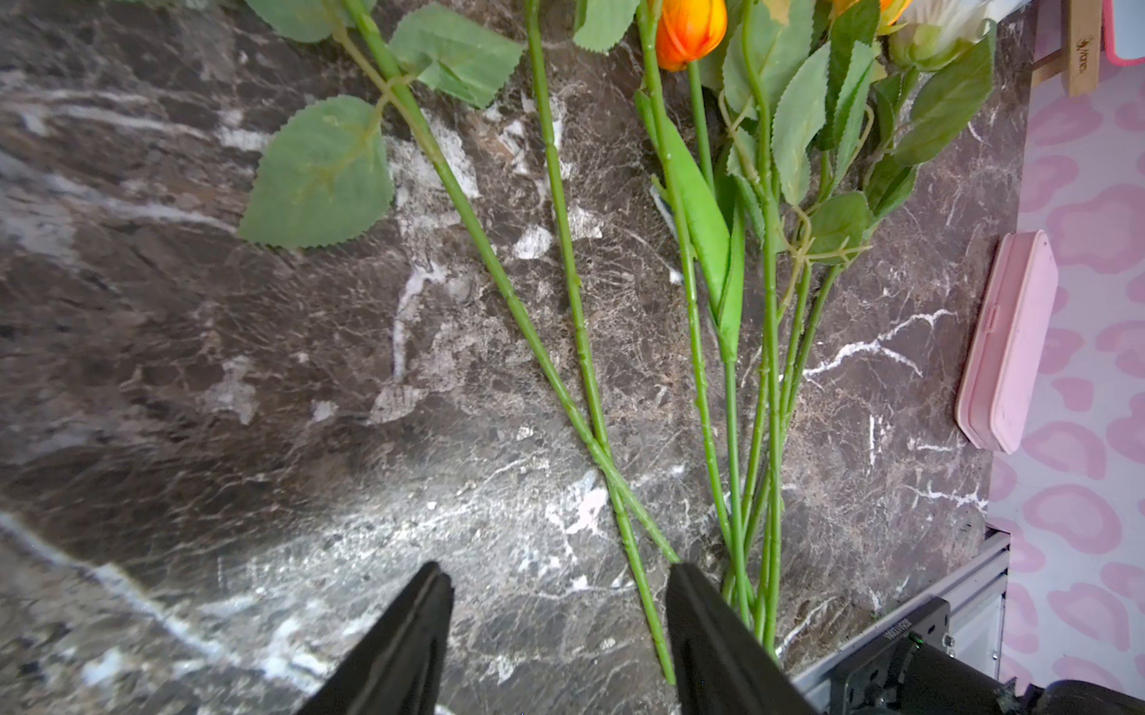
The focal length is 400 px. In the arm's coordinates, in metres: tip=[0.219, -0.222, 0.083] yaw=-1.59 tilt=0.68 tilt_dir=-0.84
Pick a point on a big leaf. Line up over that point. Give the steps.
Big leaf: at (324, 182)
Spot straight below the gripper: (465, 490)
Offset right in the image ≈ -0.046 m
Offset up in the image ≈ 0.101 m
Image right, in the arm's axes = (cos(yaw), sin(yaw)) = (cos(-1.59), sin(-1.59)) = (-0.019, -1.000)
Image up, in the arm's axes = (-sin(yaw), cos(yaw)) = (1.000, -0.019)
Move = offset right × image right + offset up × image up = -0.046 × (-0.019, -1.000) + 0.101 × (1.000, -0.019) = (0.102, 0.044) m
New position = tip + move = (0.219, -0.222) + (0.102, 0.044) = (0.321, -0.178) m
Distance to move = √(0.102² + 0.044²) = 0.111 m
Already lined up (within 0.02 m)? 0.111 ≥ 0.02, so no
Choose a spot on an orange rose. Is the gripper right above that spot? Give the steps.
Orange rose: at (677, 33)
Spot straight below the gripper: (465, 490)
Offset right in the image ≈ 0.080 m
Offset up in the image ≈ 0.172 m
Image right, in the arm's axes = (cos(yaw), sin(yaw)) = (cos(-1.59), sin(-1.59)) = (-0.019, -1.000)
Image up, in the arm's axes = (-sin(yaw), cos(yaw)) = (1.000, -0.019)
Move = offset right × image right + offset up × image up = 0.080 × (-0.019, -1.000) + 0.172 × (1.000, -0.019) = (0.170, -0.083) m
New position = tip + move = (0.219, -0.222) + (0.170, -0.083) = (0.389, -0.305) m
Distance to move = √(0.170² + (-0.083)²) = 0.189 m
Lined up (within 0.02 m)? 0.189 ≥ 0.02, so no
